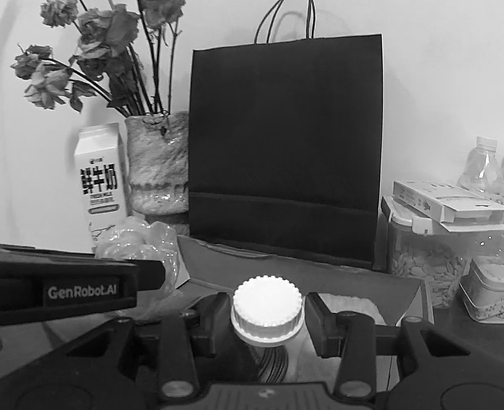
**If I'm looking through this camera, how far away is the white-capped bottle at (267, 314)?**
132 millimeters

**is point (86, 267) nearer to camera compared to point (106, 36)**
yes

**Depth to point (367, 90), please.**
286 millimeters

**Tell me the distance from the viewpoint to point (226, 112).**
372 millimeters

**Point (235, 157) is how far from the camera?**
382 millimeters

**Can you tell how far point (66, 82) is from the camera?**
356 millimeters

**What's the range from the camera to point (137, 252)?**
178 millimeters

